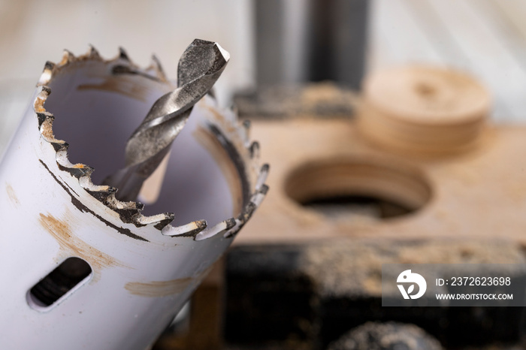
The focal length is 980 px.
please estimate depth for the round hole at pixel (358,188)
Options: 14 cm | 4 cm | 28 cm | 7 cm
28 cm
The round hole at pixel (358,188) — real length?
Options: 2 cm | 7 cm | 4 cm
4 cm
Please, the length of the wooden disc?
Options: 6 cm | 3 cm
3 cm
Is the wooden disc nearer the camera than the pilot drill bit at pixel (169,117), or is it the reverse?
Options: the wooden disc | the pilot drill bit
the pilot drill bit
